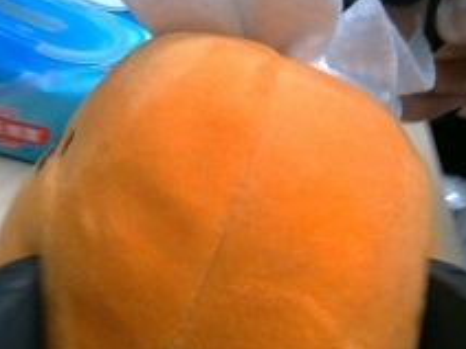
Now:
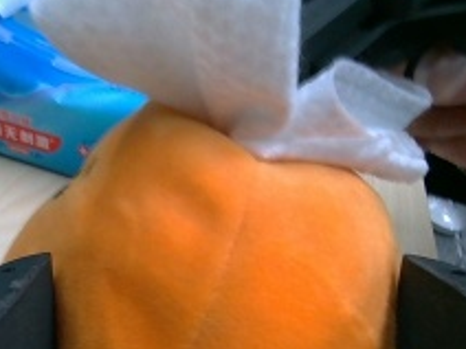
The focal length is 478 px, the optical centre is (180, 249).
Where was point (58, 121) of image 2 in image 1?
[46, 111]
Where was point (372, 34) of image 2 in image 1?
moved
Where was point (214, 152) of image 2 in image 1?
moved
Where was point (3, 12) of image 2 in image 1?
out of view
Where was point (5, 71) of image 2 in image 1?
out of view
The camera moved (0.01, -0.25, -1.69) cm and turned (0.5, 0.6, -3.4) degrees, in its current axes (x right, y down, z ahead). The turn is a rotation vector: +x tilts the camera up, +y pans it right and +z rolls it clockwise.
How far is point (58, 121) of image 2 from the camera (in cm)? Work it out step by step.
In image 1: (46, 111)
Lens distortion: small
With the camera's turn undone = (46, 111) rotated by (-0.5, -0.6, 3.4) degrees = (49, 107)
Disparity in y = 107 - 121 = -14 px
Pixels from centre = 107 - 249 = -142 px
Depth = (focal length * move down - pixels from centre * move ahead) / disparity = (478 * (-0.25) - (-142) * (-1.69)) / (-14) = (-119.5 - 239.98) / (-14) = -359.48 / (-14) = 25.7 cm
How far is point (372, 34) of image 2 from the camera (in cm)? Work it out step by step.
In image 1: it moved, so can't triangulate
Depth by eye: about 11.0 cm
